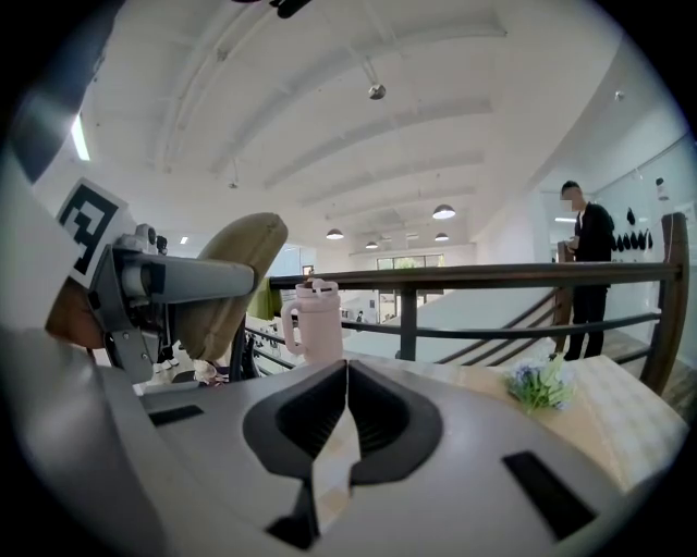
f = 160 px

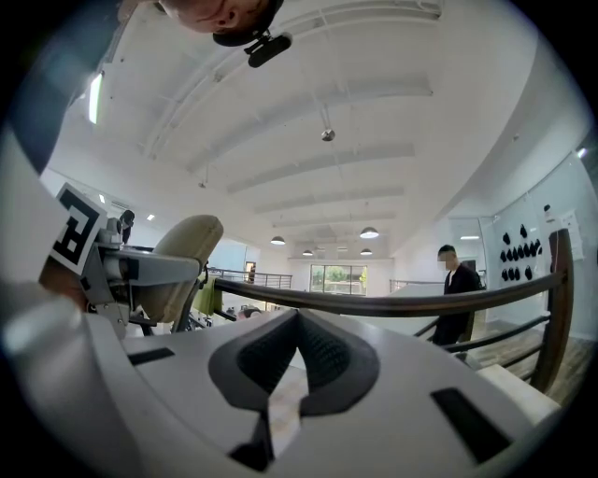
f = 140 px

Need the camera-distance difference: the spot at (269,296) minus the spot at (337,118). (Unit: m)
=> -1.4 meters
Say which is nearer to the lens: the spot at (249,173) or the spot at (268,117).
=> the spot at (268,117)
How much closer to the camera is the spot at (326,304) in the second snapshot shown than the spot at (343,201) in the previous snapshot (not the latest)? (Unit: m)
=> 4.6 meters
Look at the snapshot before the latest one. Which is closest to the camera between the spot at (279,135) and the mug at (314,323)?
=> the mug at (314,323)
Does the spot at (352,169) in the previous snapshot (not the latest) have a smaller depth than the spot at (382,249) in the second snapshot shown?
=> yes
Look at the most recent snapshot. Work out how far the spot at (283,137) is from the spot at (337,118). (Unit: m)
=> 1.2 meters
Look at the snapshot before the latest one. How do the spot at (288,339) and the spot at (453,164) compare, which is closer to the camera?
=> the spot at (288,339)
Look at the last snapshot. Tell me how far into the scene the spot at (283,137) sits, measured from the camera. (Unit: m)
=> 2.6 meters
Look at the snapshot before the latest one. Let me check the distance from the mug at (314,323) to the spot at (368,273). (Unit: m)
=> 0.4 meters
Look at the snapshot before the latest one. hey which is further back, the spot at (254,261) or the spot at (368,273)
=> the spot at (368,273)
